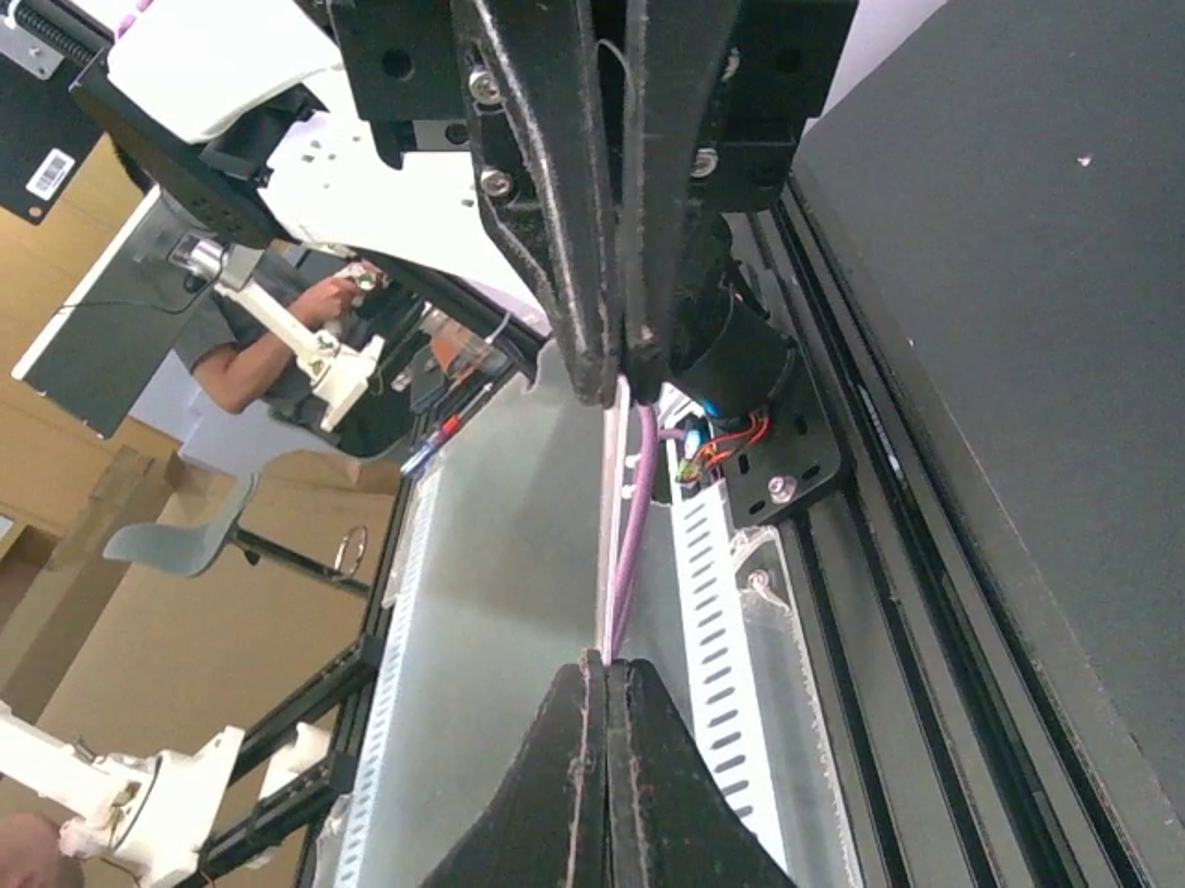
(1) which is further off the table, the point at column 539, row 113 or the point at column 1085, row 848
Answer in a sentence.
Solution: The one that's higher is the point at column 539, row 113.
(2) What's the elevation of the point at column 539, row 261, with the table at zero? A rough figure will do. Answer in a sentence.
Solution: The point at column 539, row 261 is 231 millimeters above the table.
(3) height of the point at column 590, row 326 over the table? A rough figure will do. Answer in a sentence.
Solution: Relative to the table, the height of the point at column 590, row 326 is 230 millimeters.
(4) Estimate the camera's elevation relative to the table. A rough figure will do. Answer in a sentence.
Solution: The camera is 268 millimeters above the table.
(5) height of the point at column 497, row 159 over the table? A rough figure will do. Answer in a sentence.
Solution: Measured up from the table, the point at column 497, row 159 is at 244 millimeters.
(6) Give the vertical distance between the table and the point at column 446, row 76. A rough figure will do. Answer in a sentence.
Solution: The point at column 446, row 76 is 260 millimeters above the table.
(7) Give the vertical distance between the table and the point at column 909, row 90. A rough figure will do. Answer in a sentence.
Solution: Relative to the table, the height of the point at column 909, row 90 is 0 millimeters.
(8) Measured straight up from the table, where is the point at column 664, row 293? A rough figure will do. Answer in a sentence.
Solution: The point at column 664, row 293 is 224 millimeters above the table.
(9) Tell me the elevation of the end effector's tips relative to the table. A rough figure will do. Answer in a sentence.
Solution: The tool tip's height over the table is 206 millimeters.
